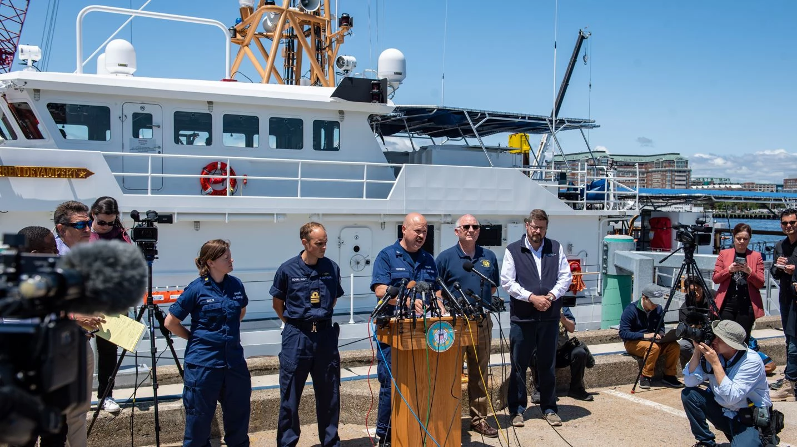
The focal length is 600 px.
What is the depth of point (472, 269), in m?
4.430
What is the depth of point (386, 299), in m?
3.875
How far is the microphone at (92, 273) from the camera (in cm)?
166.6
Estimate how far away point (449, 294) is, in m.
3.986
